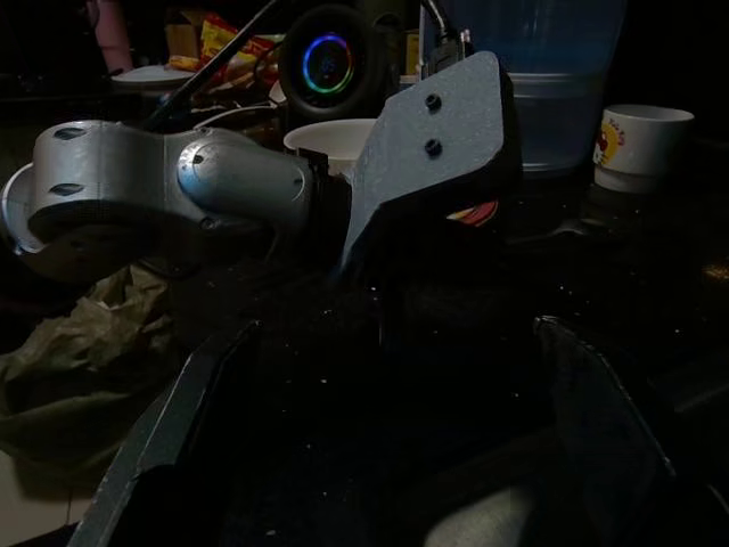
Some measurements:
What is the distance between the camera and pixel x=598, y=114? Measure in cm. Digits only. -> 55.8
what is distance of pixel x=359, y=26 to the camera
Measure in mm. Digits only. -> 596
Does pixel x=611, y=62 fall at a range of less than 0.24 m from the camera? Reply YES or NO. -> NO
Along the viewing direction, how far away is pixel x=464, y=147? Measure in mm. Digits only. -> 161
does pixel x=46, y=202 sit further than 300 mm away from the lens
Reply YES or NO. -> NO
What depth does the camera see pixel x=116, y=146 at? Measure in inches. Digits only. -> 7.5
